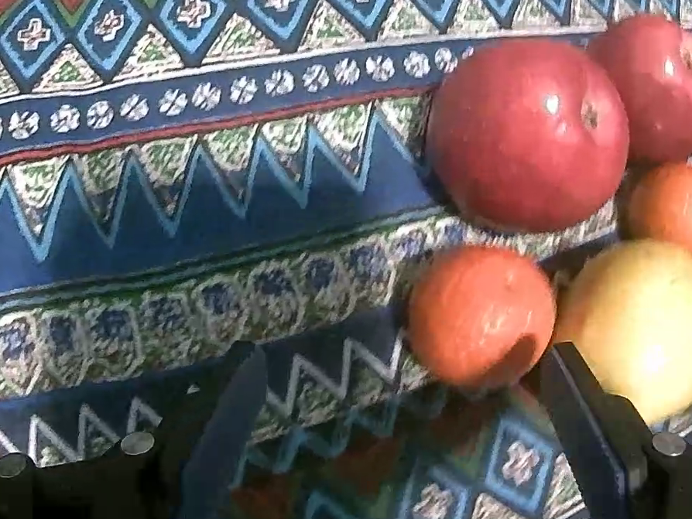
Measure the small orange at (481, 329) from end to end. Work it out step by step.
Physical size: about 4.1 cm
Endpoints: (481, 245), (481, 385)
Size in pixels = 385 - 245 = 140 px
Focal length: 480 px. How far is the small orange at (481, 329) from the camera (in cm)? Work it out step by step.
Depth = focal length * physical size / size in pixels = 480 * 4.1 / 140 = 14.1 cm
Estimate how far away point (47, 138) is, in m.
0.132
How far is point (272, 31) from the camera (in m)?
0.178
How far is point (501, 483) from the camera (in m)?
0.152
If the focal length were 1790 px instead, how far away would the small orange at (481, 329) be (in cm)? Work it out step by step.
Depth = focal length * physical size / size in pixels = 1790 * 4.1 / 140 = 52.4 cm
